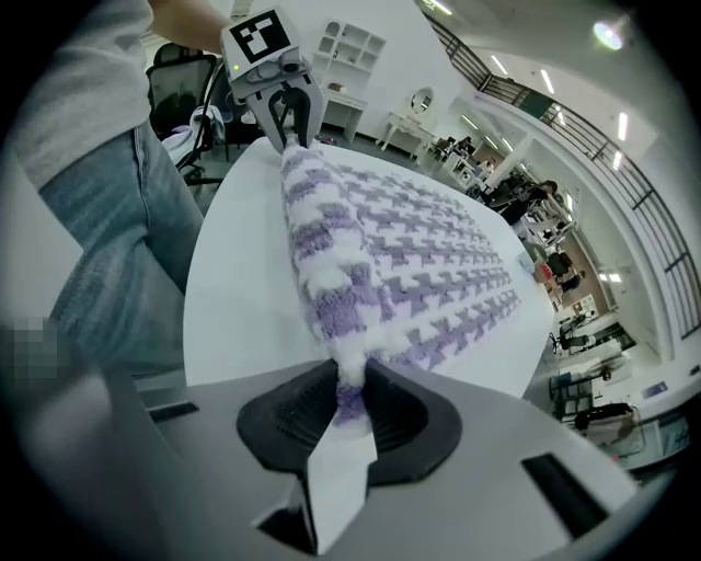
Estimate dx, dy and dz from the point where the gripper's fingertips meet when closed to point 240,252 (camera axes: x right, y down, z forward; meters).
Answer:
(-0.098, -0.081, 0.035)

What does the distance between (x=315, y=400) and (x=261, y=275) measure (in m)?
0.111

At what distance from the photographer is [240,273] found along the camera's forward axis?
13.3 centimetres

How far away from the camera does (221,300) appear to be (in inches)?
4.60

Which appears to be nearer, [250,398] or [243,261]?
[250,398]

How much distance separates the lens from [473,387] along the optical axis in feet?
0.198

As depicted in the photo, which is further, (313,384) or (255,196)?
(255,196)

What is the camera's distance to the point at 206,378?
90mm

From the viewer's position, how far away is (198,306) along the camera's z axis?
107 mm

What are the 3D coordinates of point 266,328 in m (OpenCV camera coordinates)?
(-0.066, 0.037, 0.121)

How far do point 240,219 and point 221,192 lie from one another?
0.212 ft

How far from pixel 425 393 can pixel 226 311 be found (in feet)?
0.478

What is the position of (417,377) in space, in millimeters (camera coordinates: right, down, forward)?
(37, 53, 80)

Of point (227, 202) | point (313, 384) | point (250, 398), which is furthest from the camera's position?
point (227, 202)

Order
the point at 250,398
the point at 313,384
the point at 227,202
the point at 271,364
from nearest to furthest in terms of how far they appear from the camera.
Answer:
the point at 250,398, the point at 313,384, the point at 271,364, the point at 227,202

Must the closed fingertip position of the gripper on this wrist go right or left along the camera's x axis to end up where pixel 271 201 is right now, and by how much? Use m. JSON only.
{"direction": "left", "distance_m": 0.092}

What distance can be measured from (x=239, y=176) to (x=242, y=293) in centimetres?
18.5

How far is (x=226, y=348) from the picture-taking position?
0.336 ft

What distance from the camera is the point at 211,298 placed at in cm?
11.4

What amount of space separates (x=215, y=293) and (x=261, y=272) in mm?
44

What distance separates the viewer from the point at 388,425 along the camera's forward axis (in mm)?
77

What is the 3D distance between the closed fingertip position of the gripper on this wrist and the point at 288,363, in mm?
41

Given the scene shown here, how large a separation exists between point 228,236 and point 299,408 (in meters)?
0.166

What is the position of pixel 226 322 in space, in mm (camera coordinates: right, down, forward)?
(-97, 32, 111)

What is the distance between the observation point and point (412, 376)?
0.271ft

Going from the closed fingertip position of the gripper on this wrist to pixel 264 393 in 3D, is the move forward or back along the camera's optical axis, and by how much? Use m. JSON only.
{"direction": "back", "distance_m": 0.047}

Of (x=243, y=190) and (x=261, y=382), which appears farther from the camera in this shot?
(x=243, y=190)
